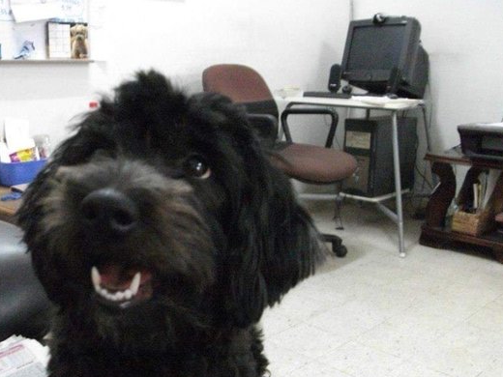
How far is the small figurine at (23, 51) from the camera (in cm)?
255.1
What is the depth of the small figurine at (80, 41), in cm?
273.2
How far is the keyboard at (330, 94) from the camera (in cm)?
352.8
